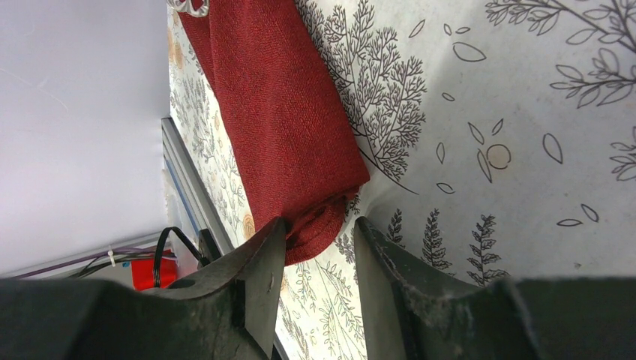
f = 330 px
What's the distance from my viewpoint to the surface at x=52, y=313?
Approx. 3.2 centimeters.
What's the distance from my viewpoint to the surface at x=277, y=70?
Approx. 14.8 centimeters.
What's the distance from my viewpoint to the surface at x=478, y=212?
Approx. 10.3 centimeters.
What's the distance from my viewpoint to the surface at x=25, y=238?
Approx. 51.1 centimeters.
